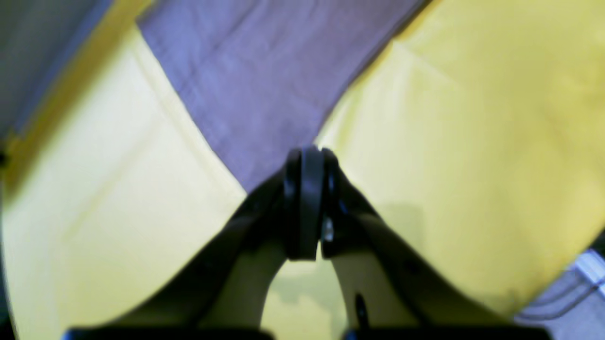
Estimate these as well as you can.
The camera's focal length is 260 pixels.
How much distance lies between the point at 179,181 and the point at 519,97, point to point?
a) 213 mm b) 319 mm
b
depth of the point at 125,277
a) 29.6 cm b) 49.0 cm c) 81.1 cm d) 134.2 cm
a
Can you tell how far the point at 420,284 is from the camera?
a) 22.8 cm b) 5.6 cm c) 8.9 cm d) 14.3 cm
b
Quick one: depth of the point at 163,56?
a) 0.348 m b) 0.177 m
a
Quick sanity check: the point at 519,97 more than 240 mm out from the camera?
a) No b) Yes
a
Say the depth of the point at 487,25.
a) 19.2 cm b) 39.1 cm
a
